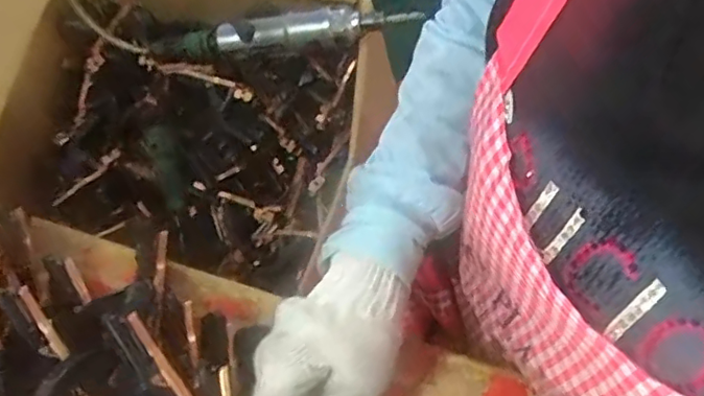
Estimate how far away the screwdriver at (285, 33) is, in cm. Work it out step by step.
Edges: (153, 56), (421, 11)
True size across the view ≈ 29.0 cm
Size in the image = √((421 − 153)² + (56 − 11)²) = 272 px
Focal length ≈ 600 px
Depth = focal length × true size / size in the image = 600 × 29.0 / 272 = 64.0 cm
